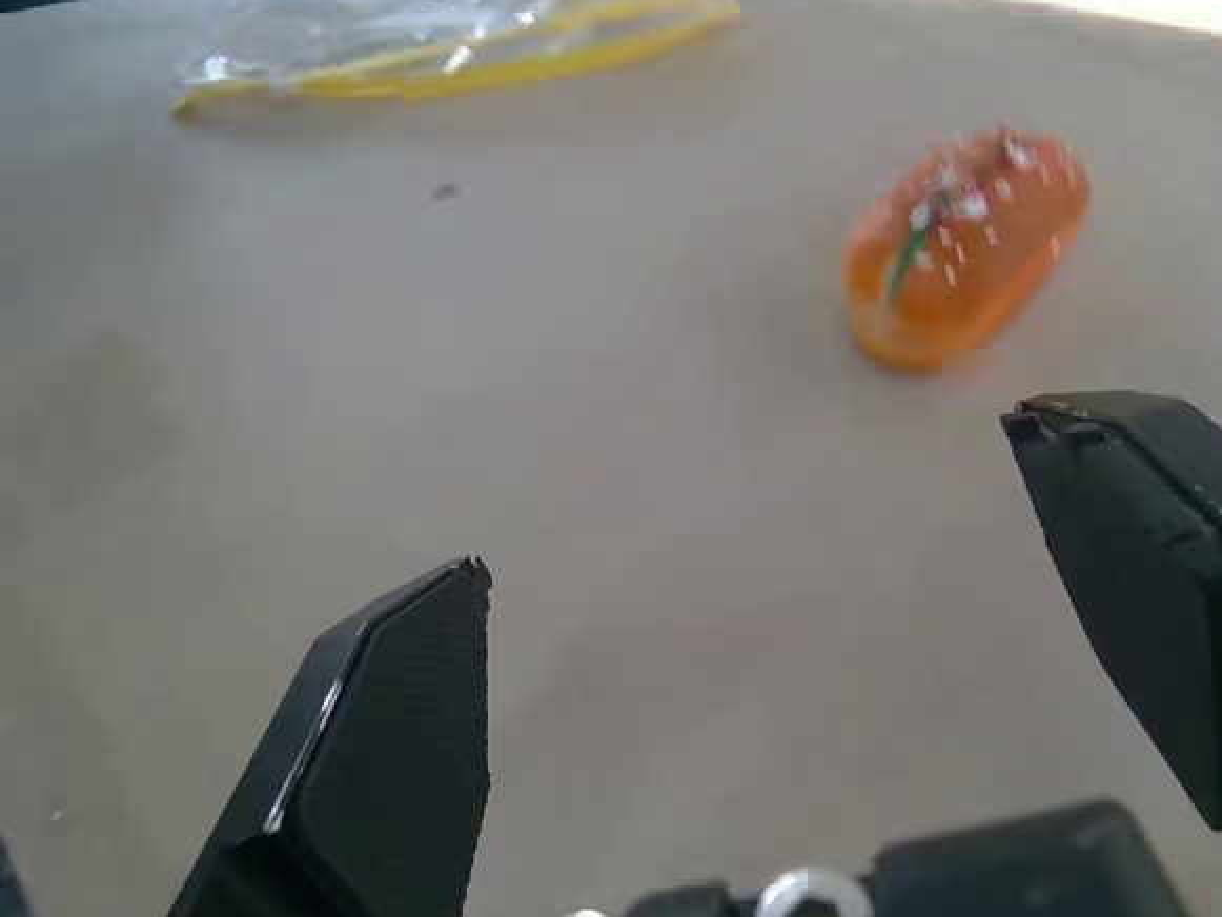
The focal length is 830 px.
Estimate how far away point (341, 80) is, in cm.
32.6
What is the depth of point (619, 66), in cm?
33.6
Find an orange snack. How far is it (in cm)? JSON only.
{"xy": [951, 251], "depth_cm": 20.3}
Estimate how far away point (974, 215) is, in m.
0.205
